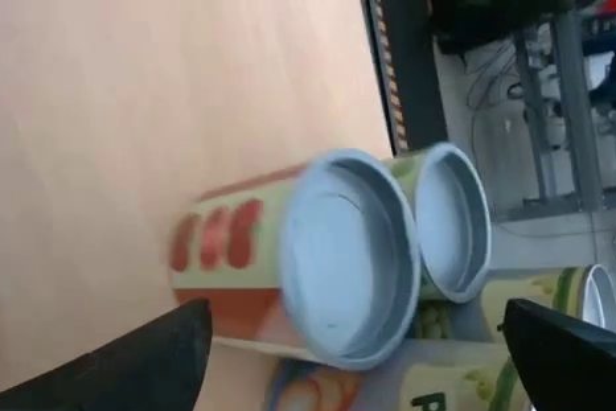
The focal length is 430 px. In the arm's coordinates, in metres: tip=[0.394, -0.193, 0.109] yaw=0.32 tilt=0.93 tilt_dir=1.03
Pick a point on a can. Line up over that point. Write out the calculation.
Can: at (272, 271)
Going straight down, the gripper lands at: (311, 314)
Error right in the image ≈ -0.016 m
Error up in the image ≈ 0.012 m
Image right, in the arm's axes = (cos(yaw), sin(yaw)) = (cos(0.32), sin(0.32)) = (0.949, 0.315)
Image up, in the arm's axes = (-sin(yaw), cos(yaw)) = (-0.315, 0.949)
Move = error right × image right + error up × image up = -0.016 × (0.949, 0.315) + 0.012 × (-0.315, 0.949) = (-0.019, 0.006) m
Goal = tip + move = (0.394, -0.193) + (-0.019, 0.006) = (0.375, -0.187) m
Distance to move = √((-0.019)² + 0.006²) = 0.01992 m
Lined up already (within 0.02 m)? 0.01992 < 0.02, so yes
